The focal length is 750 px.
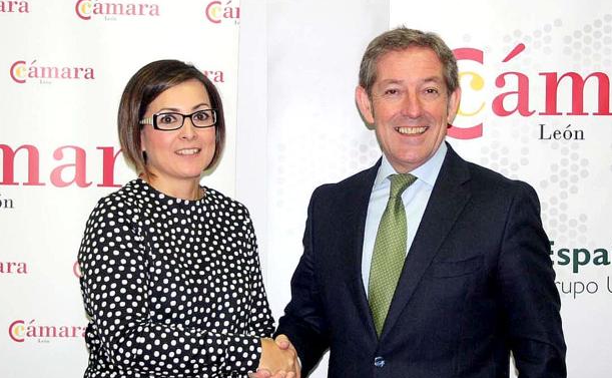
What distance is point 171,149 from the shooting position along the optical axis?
8.41 feet

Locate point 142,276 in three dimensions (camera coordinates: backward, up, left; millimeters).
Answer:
(-2362, -276, 516)

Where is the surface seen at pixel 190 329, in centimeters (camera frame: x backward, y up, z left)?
(-245, -46, 38)

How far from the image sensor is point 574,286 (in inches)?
142

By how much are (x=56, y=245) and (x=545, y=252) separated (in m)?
2.25

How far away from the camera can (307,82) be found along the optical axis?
359cm

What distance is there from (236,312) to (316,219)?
1.69 feet

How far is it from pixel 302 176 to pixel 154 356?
4.85ft

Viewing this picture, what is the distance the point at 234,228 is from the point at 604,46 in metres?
2.08

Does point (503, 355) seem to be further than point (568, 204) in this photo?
No

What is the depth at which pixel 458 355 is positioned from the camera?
8.01 feet

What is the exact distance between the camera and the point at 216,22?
11.6 ft

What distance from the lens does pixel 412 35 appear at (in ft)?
8.89

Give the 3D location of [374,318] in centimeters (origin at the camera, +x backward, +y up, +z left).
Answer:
(-252, -44, -23)

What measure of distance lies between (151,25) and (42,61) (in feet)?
1.78

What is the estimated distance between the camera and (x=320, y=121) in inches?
142

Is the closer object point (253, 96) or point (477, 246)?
point (477, 246)

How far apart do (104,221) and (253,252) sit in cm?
62

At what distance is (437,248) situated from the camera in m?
2.46

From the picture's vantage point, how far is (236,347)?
245 centimetres
